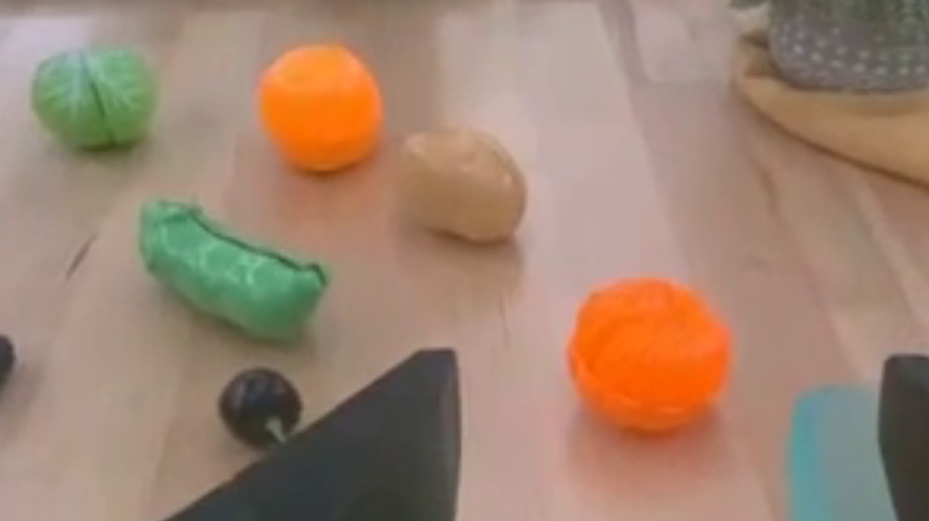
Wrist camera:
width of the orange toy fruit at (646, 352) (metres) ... 0.051
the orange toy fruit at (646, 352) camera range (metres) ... 0.323
